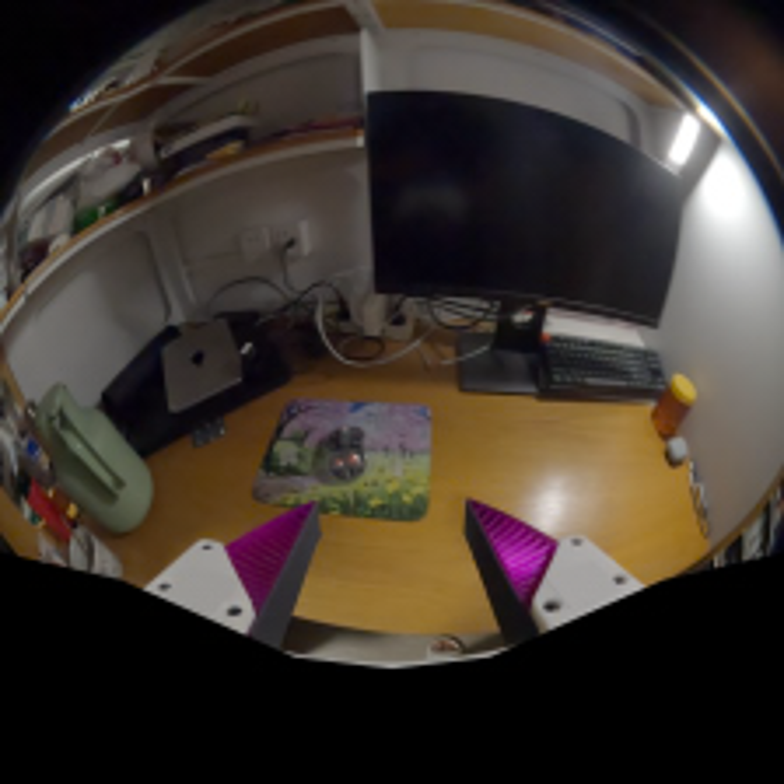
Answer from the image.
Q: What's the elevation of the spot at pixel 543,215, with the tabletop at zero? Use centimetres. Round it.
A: Measured up from the tabletop, the spot at pixel 543,215 is at 33cm.
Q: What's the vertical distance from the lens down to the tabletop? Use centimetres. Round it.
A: The lens's height over the tabletop is 40cm.
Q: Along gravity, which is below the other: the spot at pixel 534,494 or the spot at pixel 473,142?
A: The one that's lower is the spot at pixel 534,494.
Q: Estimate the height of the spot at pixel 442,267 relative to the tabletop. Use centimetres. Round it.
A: Measured up from the tabletop, the spot at pixel 442,267 is at 23cm.
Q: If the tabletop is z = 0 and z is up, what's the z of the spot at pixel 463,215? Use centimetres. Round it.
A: Measured up from the tabletop, the spot at pixel 463,215 is at 31cm.
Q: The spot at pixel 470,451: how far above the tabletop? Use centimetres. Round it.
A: The spot at pixel 470,451 is 0cm above the tabletop.
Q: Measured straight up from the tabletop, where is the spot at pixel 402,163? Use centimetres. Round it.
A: Relative to the tabletop, the height of the spot at pixel 402,163 is 39cm.
